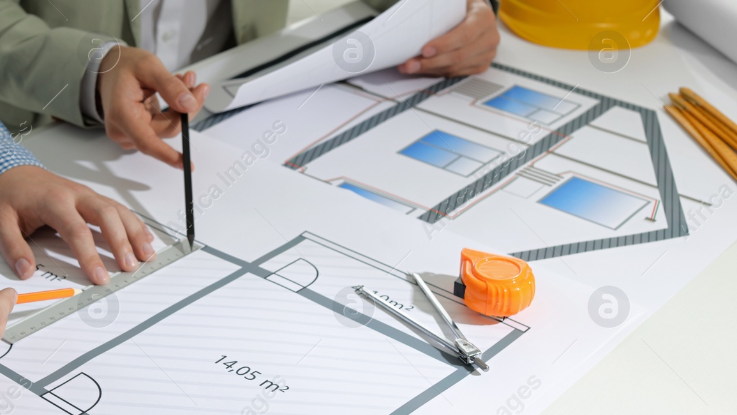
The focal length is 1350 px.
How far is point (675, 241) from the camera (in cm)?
128.8
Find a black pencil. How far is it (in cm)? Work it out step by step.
Location: (187, 181)
Edge pixels: (184, 114), (191, 247)
Apparent size = sqrt((191 - 184)**2 + (247 - 114)**2) = 133 px
Actual size ~ 12.8 cm
Distance from the camera = focal length * actual size / apparent size = 1350 * 12.8 / 133 = 129.9 cm
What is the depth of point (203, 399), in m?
1.098
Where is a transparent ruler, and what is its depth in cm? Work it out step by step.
Location: (97, 292)
Edge pixels: (3, 339), (197, 242)
Apparent size = sqrt((197 - 3)**2 + (339 - 242)**2) = 217 px
Actual size ~ 19.4 cm
Distance from the camera = focal length * actual size / apparent size = 1350 * 19.4 / 217 = 120.7 cm
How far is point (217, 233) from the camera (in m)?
1.292
